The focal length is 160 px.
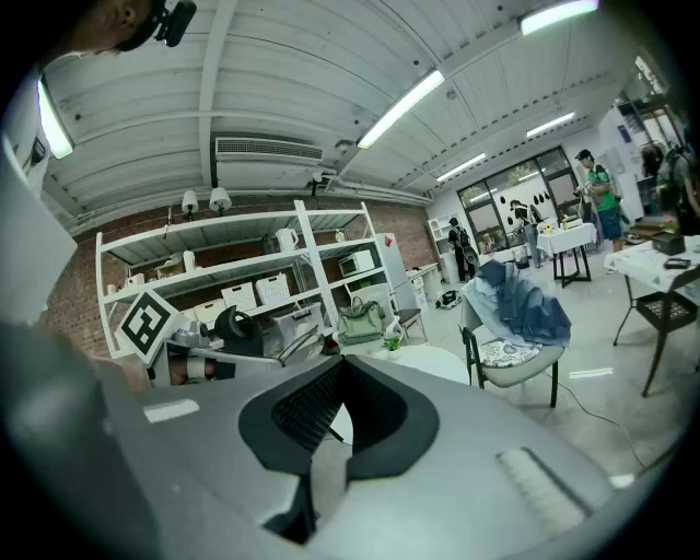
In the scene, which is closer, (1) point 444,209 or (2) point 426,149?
(2) point 426,149

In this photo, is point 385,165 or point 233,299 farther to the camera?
point 385,165

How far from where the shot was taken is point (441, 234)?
4221 mm

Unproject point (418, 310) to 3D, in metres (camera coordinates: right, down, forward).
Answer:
(0.822, 0.403, 1.843)

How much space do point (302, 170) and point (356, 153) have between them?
2.603ft

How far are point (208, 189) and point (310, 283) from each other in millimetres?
1830

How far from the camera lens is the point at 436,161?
110.27 inches

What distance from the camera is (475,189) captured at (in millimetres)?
3590

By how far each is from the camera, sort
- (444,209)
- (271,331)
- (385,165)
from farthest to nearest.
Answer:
(444,209)
(385,165)
(271,331)

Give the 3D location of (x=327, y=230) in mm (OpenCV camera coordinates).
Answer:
(-325, -710, 2508)

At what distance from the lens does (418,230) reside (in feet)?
13.99

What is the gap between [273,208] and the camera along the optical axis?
6.939ft

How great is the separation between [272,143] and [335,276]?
1.84 meters

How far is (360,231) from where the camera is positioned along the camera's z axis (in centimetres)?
296.2

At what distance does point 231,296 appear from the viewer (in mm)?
1136

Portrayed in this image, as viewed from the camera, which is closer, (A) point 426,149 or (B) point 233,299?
(B) point 233,299

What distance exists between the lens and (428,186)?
4.06 m

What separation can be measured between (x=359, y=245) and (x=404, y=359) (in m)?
1.83

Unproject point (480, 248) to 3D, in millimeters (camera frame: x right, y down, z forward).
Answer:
(3685, -756, 3873)

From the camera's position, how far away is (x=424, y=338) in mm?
1817

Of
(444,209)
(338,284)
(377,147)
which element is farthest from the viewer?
(444,209)

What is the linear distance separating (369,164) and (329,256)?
72.98 inches

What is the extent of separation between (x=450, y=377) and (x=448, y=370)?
0.120ft
